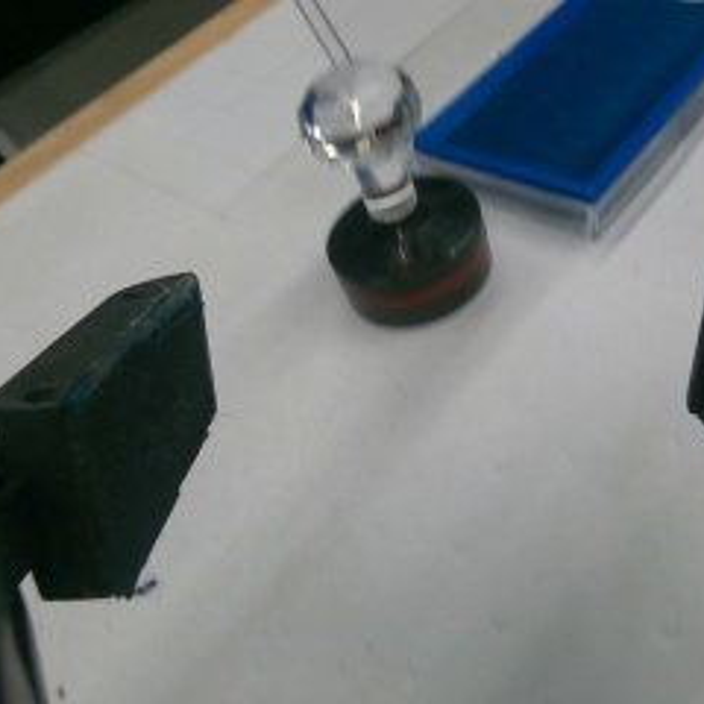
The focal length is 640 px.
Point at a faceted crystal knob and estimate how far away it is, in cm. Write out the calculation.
Location: (362, 101)
Edge pixels: (306, 142), (412, 142)
Span in pixels = 412 − 306 = 106 px
True span ≈ 2.9 cm
Distance = focal length × true span ÷ span in pixels = 640 × 2.9 ÷ 106 = 17.5 cm
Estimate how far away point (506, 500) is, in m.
0.165
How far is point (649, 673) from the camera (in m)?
0.133
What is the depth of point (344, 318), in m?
0.221
